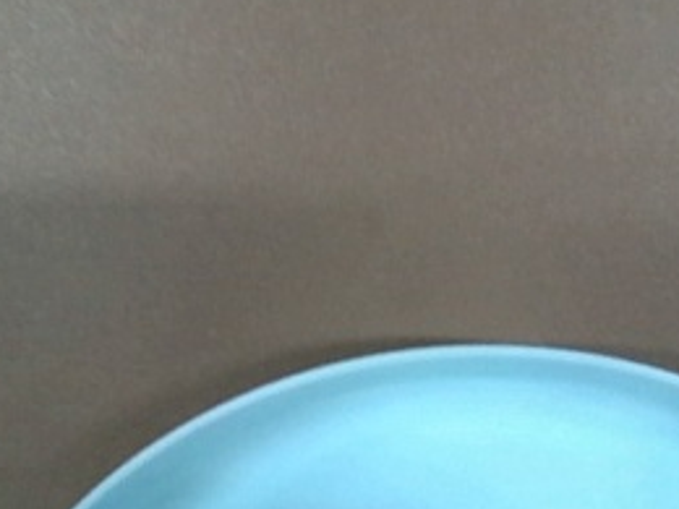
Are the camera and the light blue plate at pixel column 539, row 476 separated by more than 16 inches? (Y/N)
N.
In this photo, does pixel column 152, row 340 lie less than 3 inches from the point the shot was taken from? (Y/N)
N.
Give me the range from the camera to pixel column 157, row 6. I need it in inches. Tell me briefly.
7 inches or so.
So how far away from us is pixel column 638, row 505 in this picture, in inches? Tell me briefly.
7 inches.
